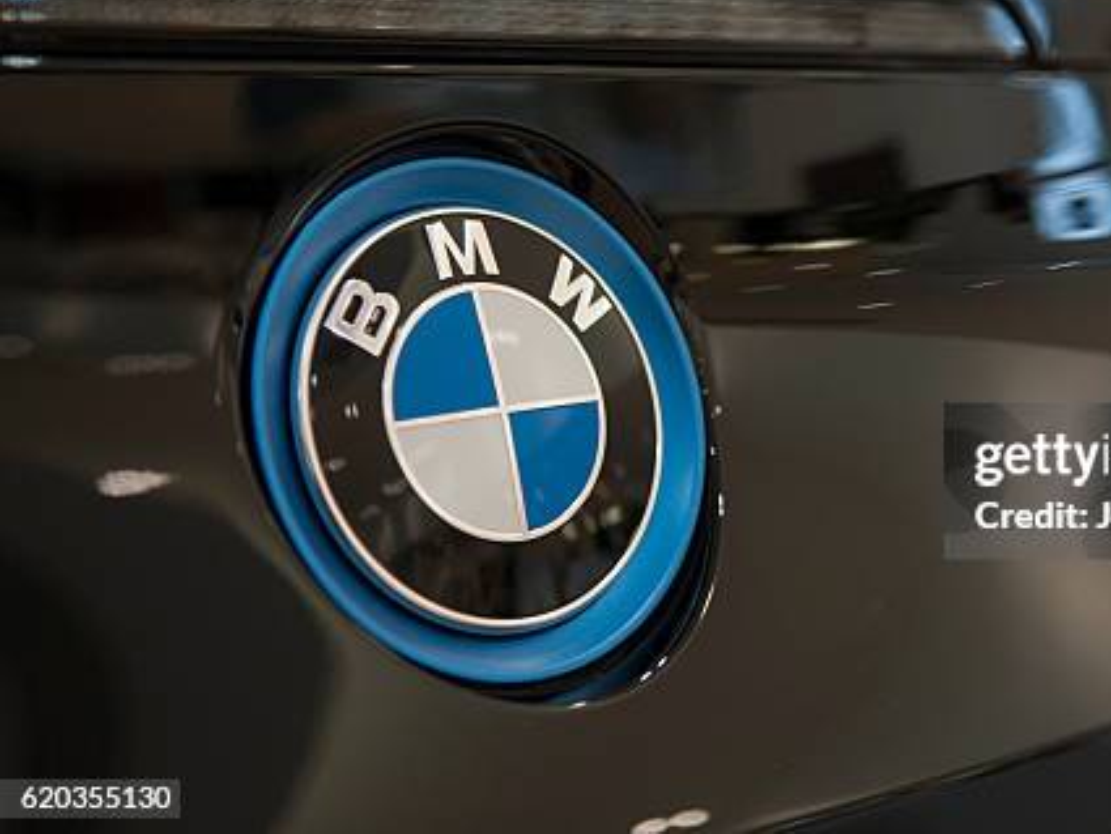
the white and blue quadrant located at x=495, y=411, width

1.9 in.

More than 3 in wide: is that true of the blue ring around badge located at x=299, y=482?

Yes.

